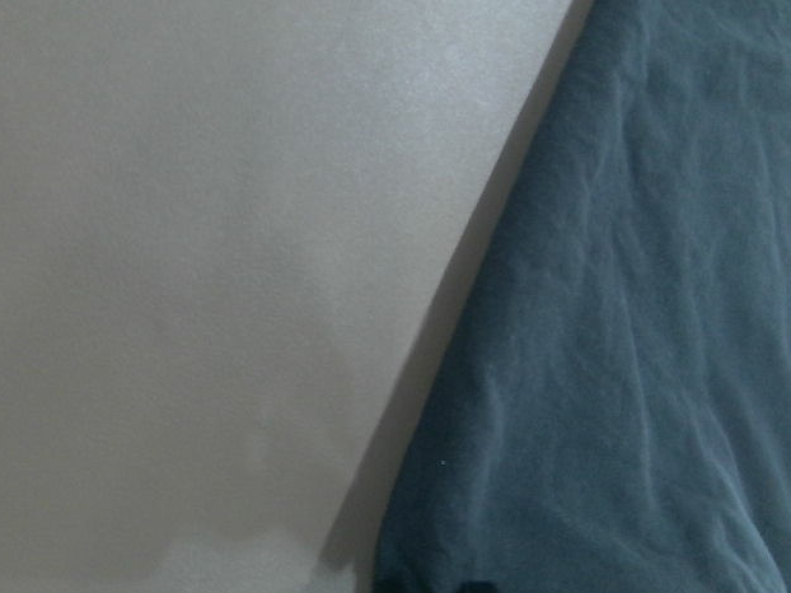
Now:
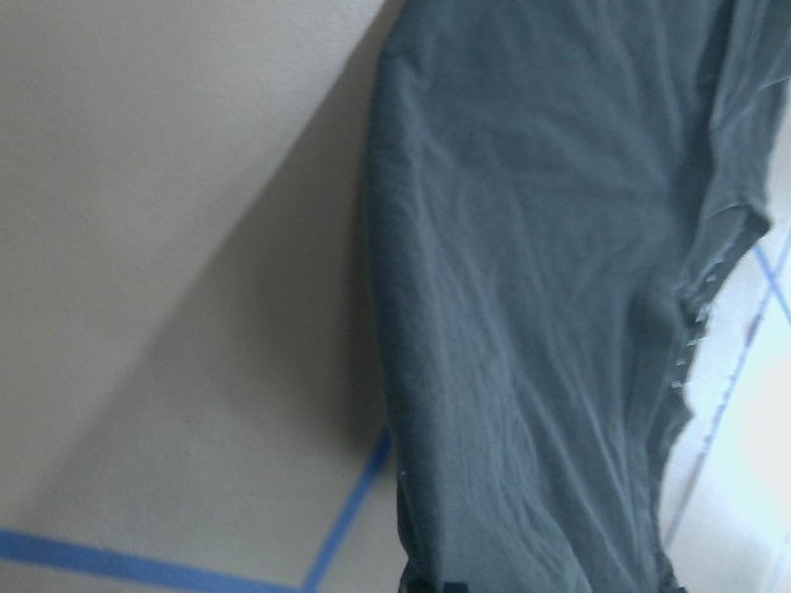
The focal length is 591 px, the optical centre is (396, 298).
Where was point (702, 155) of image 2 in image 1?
out of view
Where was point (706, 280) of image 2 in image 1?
out of view
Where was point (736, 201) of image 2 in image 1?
out of view
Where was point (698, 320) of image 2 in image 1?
out of view
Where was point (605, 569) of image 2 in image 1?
out of view
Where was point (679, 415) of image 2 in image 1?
out of view
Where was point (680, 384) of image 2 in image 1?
out of view
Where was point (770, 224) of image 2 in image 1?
out of view
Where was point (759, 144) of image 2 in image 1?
out of view
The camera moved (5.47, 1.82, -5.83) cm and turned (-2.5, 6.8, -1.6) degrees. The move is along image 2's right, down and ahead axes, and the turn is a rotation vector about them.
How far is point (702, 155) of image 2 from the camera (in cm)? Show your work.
In image 1: out of view, so can't triangulate
Depth by eye ≈ 41.7 cm
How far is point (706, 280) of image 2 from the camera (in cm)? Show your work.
In image 1: out of view, so can't triangulate
Depth by eye ≈ 45.4 cm
